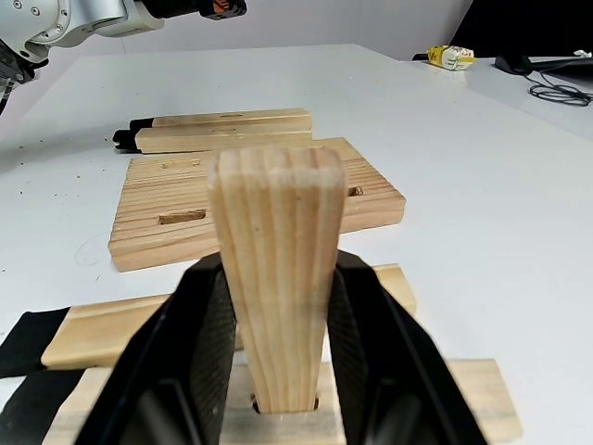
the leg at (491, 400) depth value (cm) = 13.0
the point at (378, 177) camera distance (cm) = 25.5
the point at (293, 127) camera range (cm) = 34.4
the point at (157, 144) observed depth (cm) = 32.6
